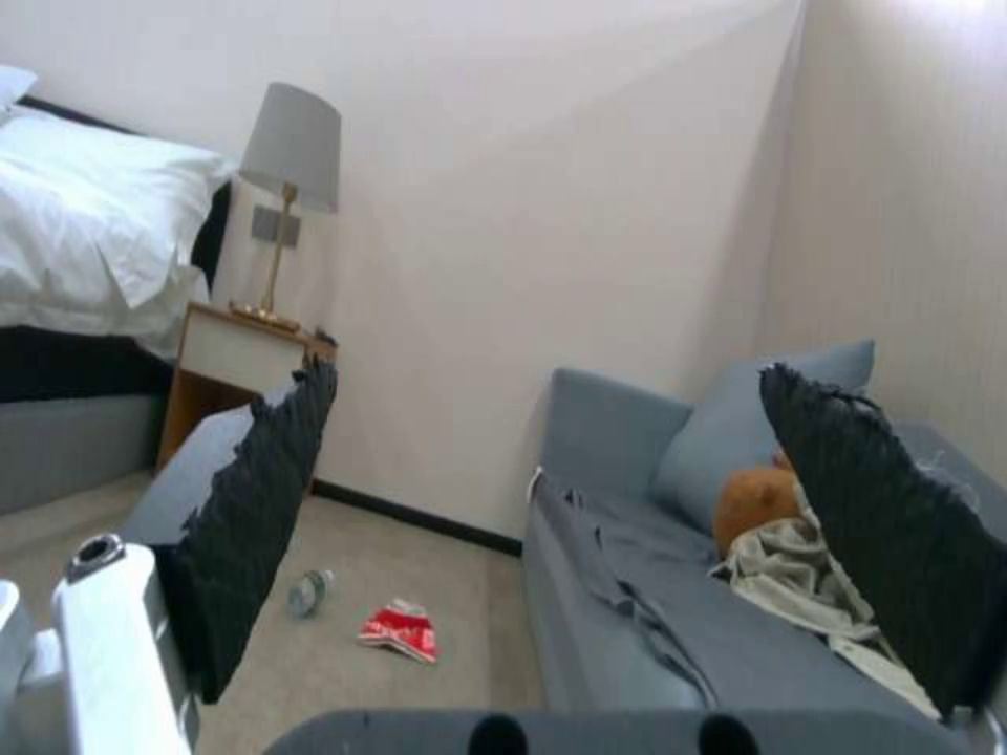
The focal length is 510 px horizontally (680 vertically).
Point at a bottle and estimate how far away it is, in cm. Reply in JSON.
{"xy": [313, 585], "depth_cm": 114.3}
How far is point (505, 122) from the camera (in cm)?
202.0
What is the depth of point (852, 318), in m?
1.537
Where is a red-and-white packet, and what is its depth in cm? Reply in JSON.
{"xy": [400, 627], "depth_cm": 114.9}
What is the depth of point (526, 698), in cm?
109.7
